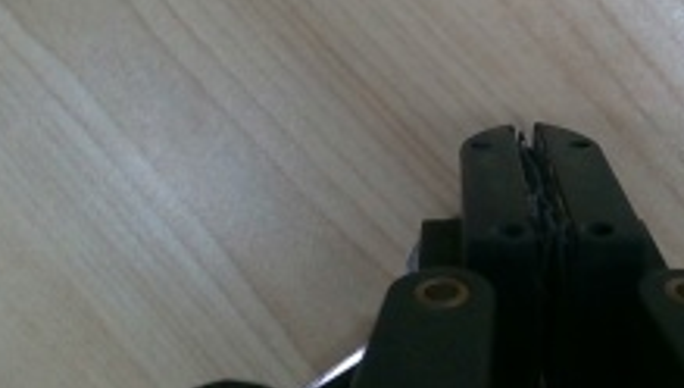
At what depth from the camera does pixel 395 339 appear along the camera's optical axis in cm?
6.5

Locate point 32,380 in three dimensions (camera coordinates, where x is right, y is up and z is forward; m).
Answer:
(-0.059, -0.036, 0.150)

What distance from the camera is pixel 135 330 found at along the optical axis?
0.140 metres

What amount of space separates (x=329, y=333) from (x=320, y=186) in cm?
2.7

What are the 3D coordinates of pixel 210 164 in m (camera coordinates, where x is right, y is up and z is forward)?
(-0.023, 0.006, 0.130)

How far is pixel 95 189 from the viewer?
13.8cm

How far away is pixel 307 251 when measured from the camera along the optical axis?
12.6cm

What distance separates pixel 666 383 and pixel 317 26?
0.083 m

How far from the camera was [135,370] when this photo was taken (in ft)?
0.465

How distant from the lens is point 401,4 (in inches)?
4.46

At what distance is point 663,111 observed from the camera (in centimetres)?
10.2

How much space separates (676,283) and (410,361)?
1.20 inches

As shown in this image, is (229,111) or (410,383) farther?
(229,111)

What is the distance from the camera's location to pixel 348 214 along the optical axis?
0.122 meters

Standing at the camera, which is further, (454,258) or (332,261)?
(332,261)

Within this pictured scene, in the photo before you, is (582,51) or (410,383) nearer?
(410,383)

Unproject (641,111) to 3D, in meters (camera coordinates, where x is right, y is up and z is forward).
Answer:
(0.048, 0.013, 0.103)

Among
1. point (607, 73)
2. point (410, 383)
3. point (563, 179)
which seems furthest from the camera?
point (607, 73)

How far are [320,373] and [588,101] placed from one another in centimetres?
6.9

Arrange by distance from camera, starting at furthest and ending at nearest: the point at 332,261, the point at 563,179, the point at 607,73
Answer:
the point at 332,261 → the point at 607,73 → the point at 563,179

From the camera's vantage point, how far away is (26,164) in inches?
5.61

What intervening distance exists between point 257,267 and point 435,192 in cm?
3.6
